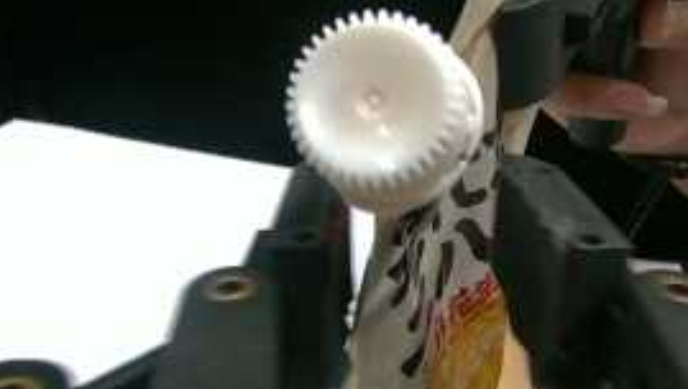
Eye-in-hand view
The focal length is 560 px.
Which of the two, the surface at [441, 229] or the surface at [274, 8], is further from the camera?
surface at [274, 8]

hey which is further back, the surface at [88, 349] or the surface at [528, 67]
surface at [88, 349]

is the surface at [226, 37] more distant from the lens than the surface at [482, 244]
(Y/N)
Y

